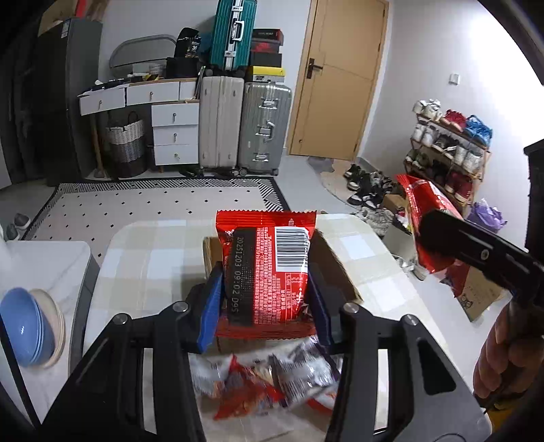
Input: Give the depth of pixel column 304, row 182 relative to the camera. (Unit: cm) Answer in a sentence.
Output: It's about 181 cm away.
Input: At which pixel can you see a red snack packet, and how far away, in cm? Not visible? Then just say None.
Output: column 269, row 269, 10 cm
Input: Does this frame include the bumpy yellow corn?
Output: no
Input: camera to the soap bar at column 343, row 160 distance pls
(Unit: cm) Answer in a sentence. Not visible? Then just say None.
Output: None
